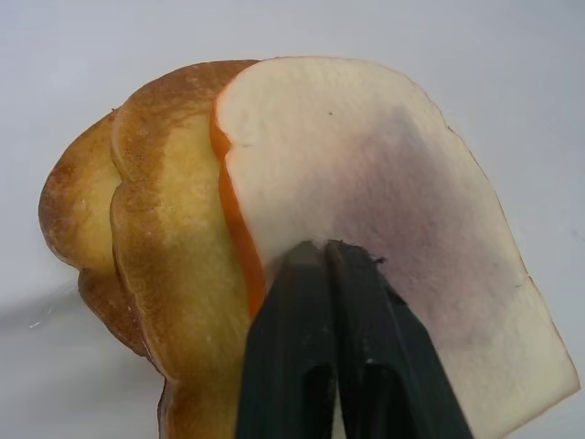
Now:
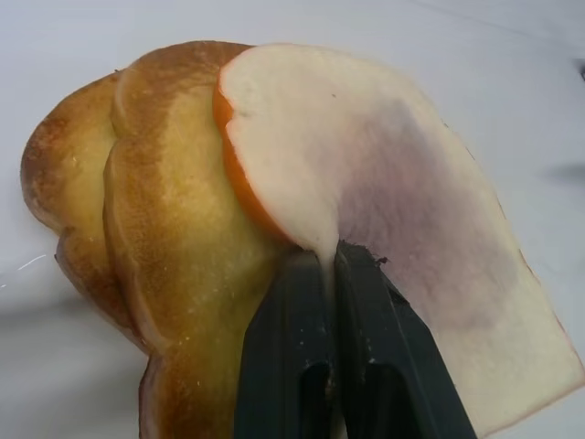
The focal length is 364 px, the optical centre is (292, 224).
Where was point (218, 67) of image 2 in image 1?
[212, 93]
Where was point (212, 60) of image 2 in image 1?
[204, 85]
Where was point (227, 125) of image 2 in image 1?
[225, 154]
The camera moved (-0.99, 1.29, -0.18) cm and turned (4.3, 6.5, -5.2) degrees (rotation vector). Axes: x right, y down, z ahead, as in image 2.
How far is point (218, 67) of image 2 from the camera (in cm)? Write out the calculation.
In image 1: (212, 93)
Lens distortion: small
Corrected for the turn = (212, 93) rotated by (-4.3, -6.5, 5.2) degrees = (181, 111)
Shift in y = 111 - 67 = 44 px
Pixels from centre = 111 - 224 = -113 px
Depth = (focal length · move down - pixels from centre · move ahead) / shift = (364 · 1.29 - (-113) · (-0.18)) / 44 = (469.56 - 20.34) / 44 = 449.22 / 44 = 10.2 cm
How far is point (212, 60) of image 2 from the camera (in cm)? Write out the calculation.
In image 1: (204, 85)
Lens distortion: small
Corrected for the turn = (204, 85) rotated by (-4.3, -6.5, 5.2) degrees = (174, 102)
Shift in y = 102 - 60 = 42 px
Pixels from centre = 102 - 224 = -122 px
Depth = (focal length · move down - pixels from centre · move ahead) / shift = (364 · 1.29 - (-122) · (-0.18)) / 42 = (469.56 - 21.96) / 42 = 447.6 / 42 = 10.7 cm
